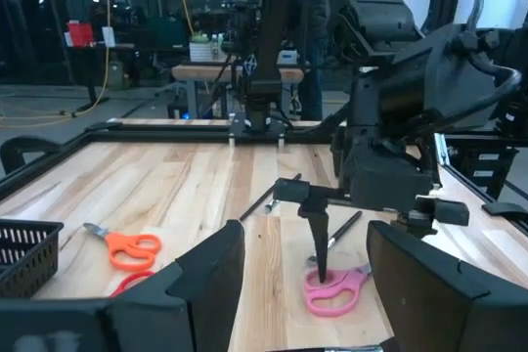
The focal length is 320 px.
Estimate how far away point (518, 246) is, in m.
0.387
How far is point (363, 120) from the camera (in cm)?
27.1
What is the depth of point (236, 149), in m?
0.674
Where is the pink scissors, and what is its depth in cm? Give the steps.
Location: (344, 280)
Edges: (306, 295), (360, 288)
Apparent size = √((360 − 306)² + (295 − 288)²) = 54 px
Actual size ≈ 5.6 cm
Distance = focal length × actual size / apparent size = 320 × 5.6 / 54 = 33.2 cm
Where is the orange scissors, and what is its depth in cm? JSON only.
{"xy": [125, 243], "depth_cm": 36.7}
